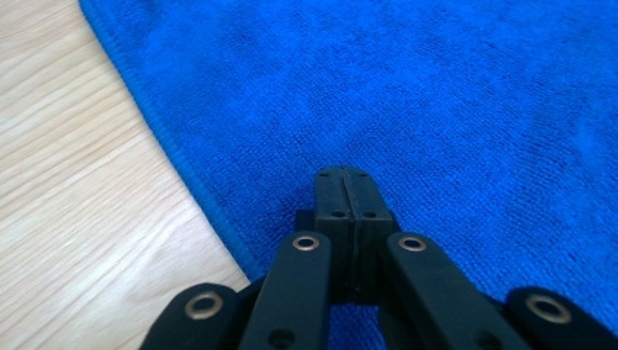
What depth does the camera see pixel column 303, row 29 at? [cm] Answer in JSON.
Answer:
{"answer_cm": 15.7}
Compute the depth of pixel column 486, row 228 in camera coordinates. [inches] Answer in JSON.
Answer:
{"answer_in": 4.3}
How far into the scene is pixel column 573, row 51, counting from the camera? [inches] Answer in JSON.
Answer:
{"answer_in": 6.7}
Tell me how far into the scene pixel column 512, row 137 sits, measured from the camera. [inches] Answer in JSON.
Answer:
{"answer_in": 5.4}
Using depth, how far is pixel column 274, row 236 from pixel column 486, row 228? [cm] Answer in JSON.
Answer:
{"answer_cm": 7.4}
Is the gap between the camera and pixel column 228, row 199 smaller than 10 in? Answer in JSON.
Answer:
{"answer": true}
